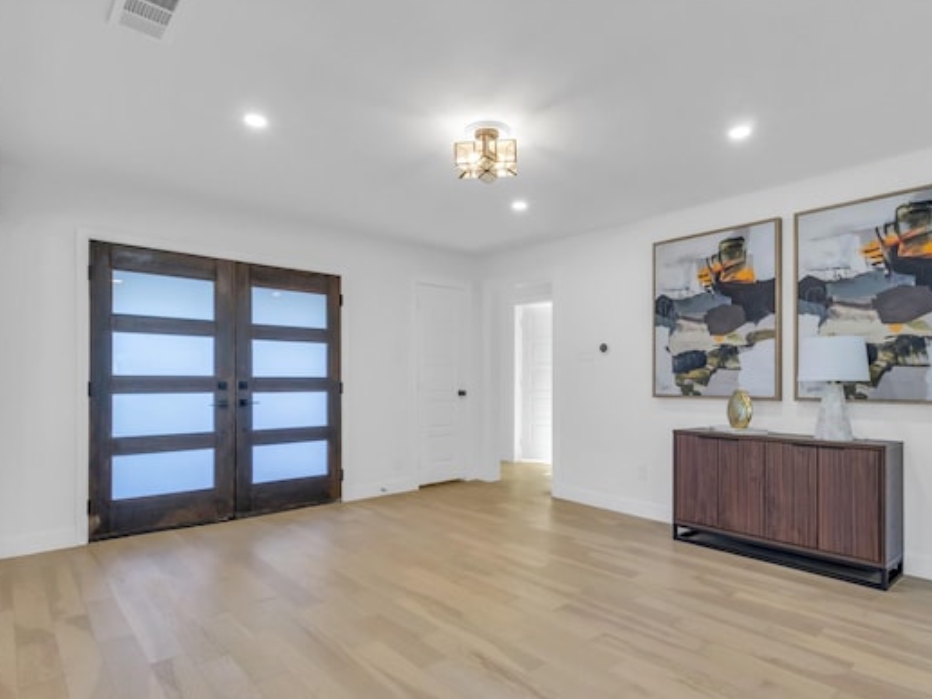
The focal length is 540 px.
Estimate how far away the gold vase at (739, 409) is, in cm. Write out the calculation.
Edges: (739, 389), (739, 429)
True span ≈ 28.4 cm
Apparent span = 429 - 389 = 40 px
Distance from the camera = focal length * true span / apparent span = 540 * 28.4 / 40 = 383.4 cm
